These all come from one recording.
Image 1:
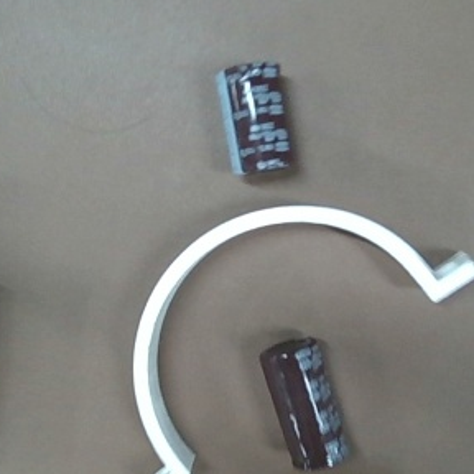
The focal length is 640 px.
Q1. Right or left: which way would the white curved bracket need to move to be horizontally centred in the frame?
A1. left

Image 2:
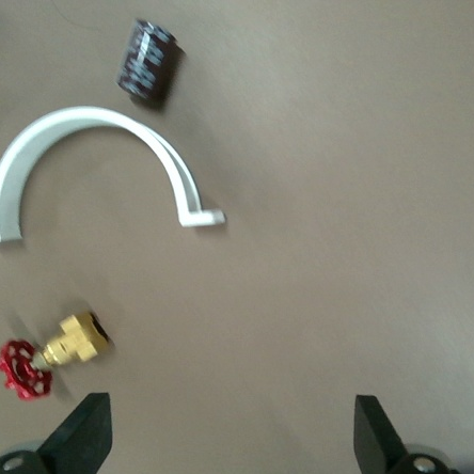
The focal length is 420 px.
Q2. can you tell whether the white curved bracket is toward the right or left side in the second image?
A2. left

